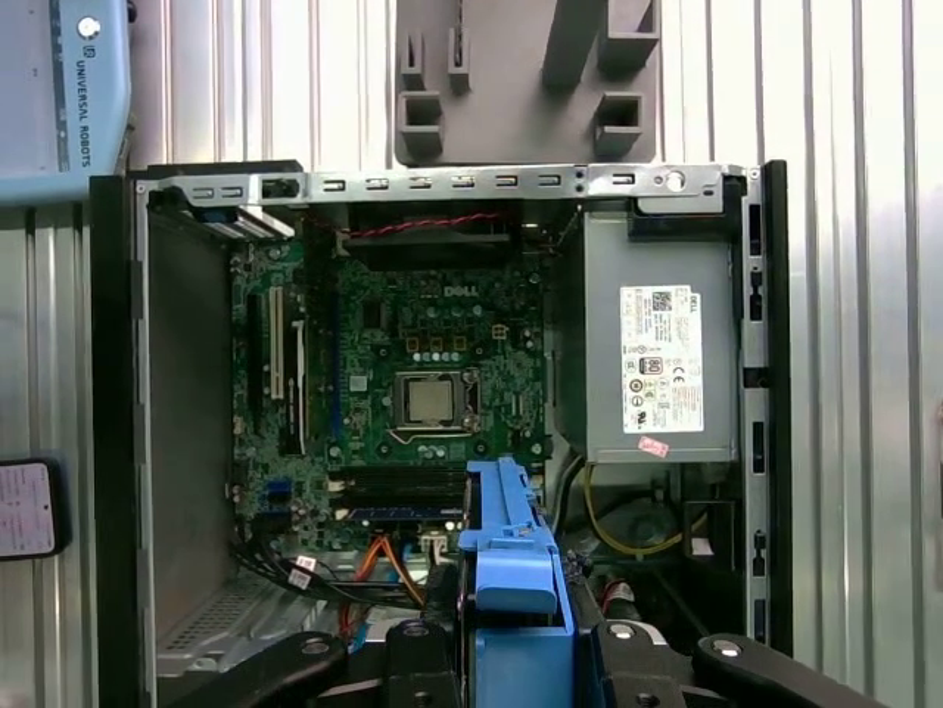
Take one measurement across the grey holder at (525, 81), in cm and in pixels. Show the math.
Physical size ≈ 20.5 cm
Edge pixels: (397, 83), (656, 83)
Size in the image = 656 − 397 = 259 px
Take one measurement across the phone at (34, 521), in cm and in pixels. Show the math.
Physical size ≈ 7.9 cm
Edge pixels: (34, 459), (34, 558)
Size in the image = 558 − 459 = 99 px
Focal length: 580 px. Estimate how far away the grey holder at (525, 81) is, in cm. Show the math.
Depth = focal length × physical size ÷ size in the image = 580 × 20.5 ÷ 259 = 45.9 cm
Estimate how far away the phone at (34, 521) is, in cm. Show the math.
Depth = focal length × physical size ÷ size in the image = 580 × 7.9 ÷ 99 = 46.3 cm
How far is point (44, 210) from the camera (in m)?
0.476
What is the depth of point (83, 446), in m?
0.476
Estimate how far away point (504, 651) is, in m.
0.123
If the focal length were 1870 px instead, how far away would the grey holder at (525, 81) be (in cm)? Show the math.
Depth = focal length × physical size ÷ size in the image = 1870 × 20.5 ÷ 259 = 148.0 cm
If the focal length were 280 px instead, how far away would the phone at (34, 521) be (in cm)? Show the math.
Depth = focal length × physical size ÷ size in the image = 280 × 7.9 ÷ 99 = 22.3 cm
